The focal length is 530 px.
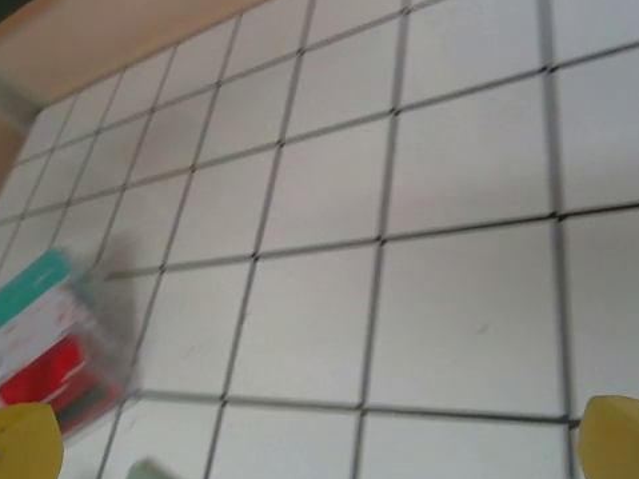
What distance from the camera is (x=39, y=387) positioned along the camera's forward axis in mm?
374

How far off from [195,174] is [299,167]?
11.9cm

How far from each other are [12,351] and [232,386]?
0.191 metres

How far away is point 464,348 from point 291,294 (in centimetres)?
12.0

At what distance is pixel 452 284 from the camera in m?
0.281

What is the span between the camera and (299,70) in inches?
17.67

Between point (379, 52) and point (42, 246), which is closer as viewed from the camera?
point (379, 52)

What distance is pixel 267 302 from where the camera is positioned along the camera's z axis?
1.142 ft

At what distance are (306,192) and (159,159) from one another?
8.07 inches

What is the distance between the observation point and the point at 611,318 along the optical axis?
23.3 cm

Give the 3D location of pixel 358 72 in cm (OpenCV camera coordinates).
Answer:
(3.0, -12.8, 40.4)

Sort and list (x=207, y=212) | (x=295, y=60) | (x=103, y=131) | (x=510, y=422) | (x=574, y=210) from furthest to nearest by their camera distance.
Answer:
(x=103, y=131), (x=295, y=60), (x=207, y=212), (x=574, y=210), (x=510, y=422)

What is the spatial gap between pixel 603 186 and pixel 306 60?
0.273m

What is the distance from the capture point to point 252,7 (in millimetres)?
549

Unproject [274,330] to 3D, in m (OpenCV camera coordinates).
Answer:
(-0.029, 0.057, 0.334)

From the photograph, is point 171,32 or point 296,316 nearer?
point 296,316

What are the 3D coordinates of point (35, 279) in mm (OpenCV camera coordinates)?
(-218, 31, 397)

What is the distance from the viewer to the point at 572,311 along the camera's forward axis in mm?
243

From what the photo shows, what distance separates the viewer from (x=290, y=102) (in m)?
0.435

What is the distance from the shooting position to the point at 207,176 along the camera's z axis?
45.2 centimetres

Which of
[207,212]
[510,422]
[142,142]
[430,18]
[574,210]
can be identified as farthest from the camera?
[142,142]

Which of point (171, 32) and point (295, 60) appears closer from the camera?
point (295, 60)

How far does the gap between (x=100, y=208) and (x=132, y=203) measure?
2.13 inches
